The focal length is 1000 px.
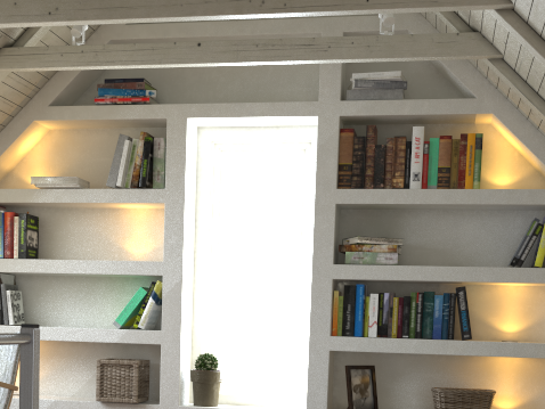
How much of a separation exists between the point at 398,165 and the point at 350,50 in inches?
27.1

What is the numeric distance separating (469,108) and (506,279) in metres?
0.75

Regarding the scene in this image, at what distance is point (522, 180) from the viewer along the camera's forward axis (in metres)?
4.67

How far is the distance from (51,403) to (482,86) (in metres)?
2.42

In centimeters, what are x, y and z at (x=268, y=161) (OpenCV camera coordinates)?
(-2, -20, 505)

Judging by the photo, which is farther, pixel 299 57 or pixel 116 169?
pixel 116 169

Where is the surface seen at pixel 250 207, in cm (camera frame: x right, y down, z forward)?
(-11, 2, 503)

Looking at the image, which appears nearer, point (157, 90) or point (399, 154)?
point (399, 154)

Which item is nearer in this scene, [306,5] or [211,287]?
[306,5]

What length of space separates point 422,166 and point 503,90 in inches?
17.7

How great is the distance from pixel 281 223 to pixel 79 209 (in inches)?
39.2

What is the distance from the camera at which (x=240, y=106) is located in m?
4.72

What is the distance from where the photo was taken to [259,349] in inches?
194

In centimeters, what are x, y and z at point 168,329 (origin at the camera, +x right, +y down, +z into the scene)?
(-48, 57, 465)

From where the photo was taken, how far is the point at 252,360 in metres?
4.94

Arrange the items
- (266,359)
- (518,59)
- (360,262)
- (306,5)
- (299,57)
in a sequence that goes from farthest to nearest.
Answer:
1. (266,359)
2. (360,262)
3. (299,57)
4. (518,59)
5. (306,5)

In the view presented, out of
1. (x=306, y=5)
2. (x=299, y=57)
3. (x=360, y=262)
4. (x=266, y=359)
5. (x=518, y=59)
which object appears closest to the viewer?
(x=306, y=5)

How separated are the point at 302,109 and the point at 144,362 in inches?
53.8

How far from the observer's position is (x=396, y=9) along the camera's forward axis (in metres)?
3.50

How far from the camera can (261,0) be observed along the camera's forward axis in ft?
11.7

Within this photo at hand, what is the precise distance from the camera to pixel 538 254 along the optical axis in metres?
4.45

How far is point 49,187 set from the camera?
4.83 metres

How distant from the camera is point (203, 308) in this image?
4.86m
